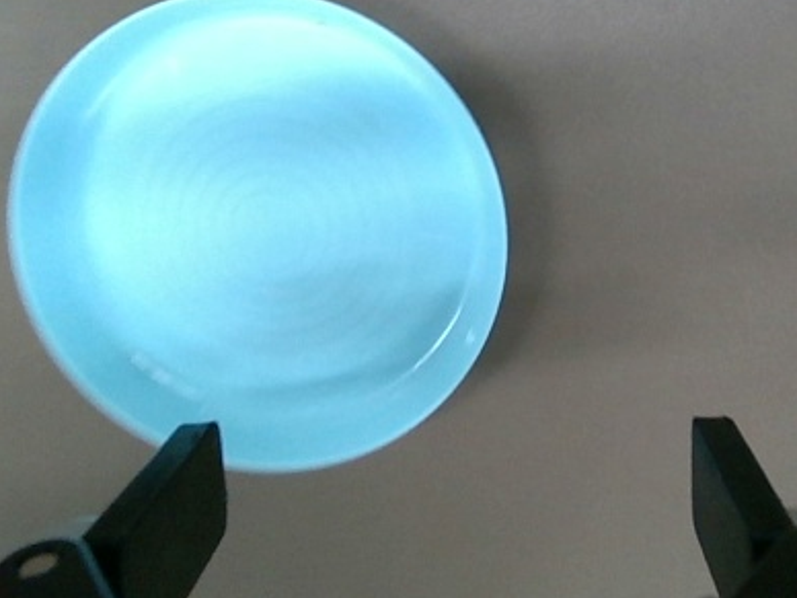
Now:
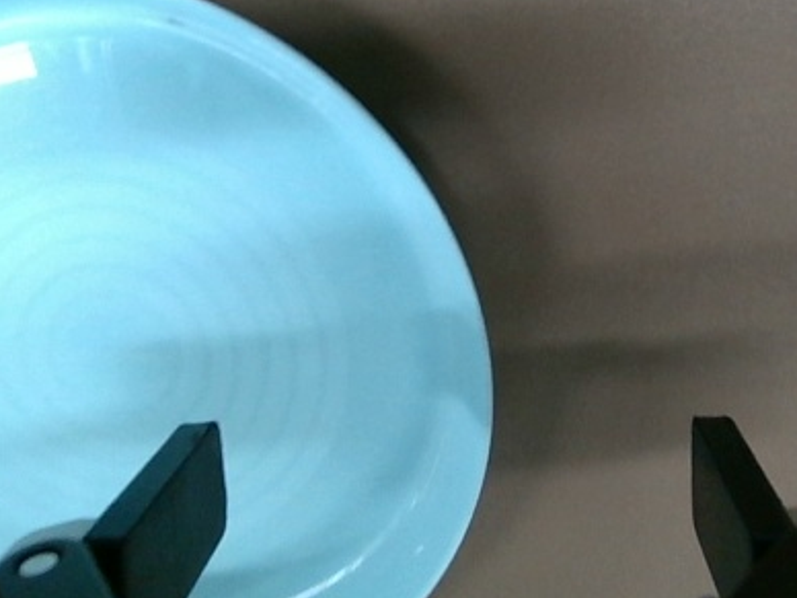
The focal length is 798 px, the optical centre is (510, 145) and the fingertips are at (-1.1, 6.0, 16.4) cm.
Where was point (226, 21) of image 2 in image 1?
[374, 30]
